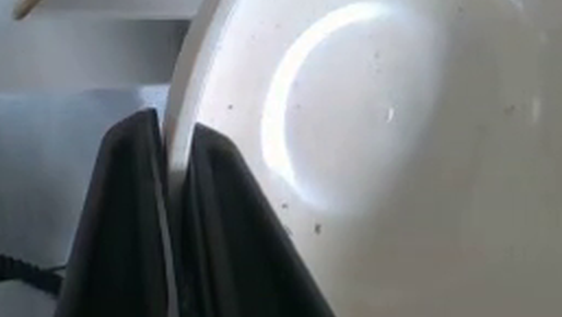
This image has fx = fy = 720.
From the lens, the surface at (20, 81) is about 82 cm away.
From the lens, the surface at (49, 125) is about 96 cm away.
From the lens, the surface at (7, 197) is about 92 cm away.
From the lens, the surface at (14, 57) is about 81 cm away.
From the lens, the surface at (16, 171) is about 93 cm away.
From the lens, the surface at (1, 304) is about 67 cm away.
